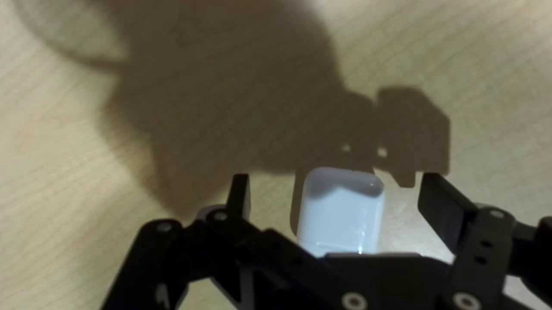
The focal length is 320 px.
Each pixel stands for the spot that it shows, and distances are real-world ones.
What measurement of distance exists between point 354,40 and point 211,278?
0.151m

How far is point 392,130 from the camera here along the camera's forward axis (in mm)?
191

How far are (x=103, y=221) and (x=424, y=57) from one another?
0.232 meters

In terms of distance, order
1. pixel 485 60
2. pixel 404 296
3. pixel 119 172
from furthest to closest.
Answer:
1. pixel 119 172
2. pixel 485 60
3. pixel 404 296

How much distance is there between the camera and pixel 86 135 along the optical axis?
0.212 m

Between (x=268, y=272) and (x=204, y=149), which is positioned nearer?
(x=268, y=272)

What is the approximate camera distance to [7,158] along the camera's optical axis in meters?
0.220

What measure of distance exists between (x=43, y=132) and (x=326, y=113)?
0.624 feet

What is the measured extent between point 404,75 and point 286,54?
7.1cm

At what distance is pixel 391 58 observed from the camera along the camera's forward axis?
0.611 feet

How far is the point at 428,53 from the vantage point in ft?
0.602

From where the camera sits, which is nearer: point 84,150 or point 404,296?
point 404,296

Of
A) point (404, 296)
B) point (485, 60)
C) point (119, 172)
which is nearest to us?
point (404, 296)

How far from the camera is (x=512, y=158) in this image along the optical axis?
0.185 metres

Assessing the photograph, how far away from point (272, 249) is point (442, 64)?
0.513 ft

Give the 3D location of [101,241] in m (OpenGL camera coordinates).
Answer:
(-0.122, -0.059, -0.220)

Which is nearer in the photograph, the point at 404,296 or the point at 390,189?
the point at 404,296

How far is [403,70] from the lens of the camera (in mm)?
186

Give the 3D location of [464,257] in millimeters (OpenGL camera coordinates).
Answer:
(51, -28, -87)

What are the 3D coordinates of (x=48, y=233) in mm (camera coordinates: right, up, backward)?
(-162, -55, -224)

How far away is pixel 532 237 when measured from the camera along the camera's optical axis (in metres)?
0.112

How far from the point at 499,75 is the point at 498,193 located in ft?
0.225

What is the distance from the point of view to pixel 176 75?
0.661ft
